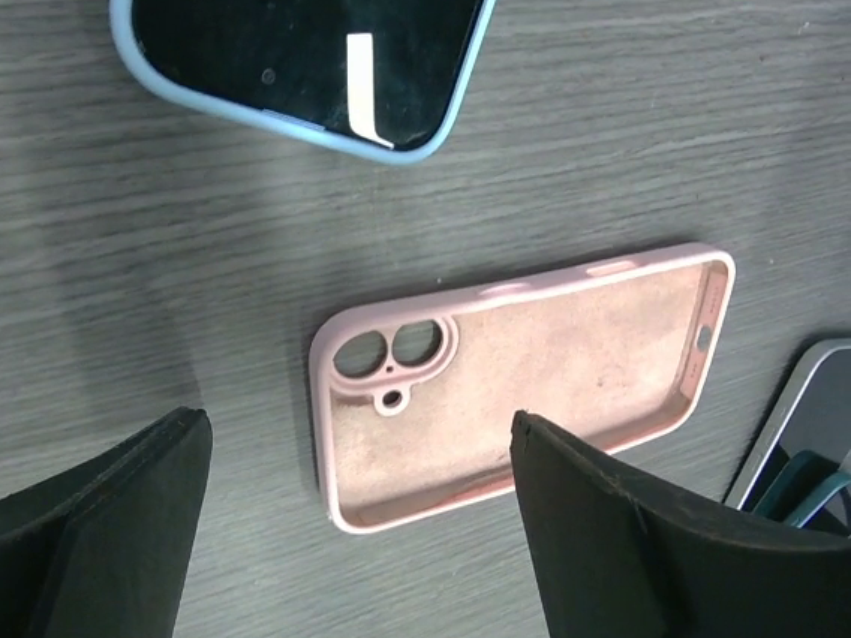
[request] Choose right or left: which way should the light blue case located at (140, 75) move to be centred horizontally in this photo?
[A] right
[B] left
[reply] A
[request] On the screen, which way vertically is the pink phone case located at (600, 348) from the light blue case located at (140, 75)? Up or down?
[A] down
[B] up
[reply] A
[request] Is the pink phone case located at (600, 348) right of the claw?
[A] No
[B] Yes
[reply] B
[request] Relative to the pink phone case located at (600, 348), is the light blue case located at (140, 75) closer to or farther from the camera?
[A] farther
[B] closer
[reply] B
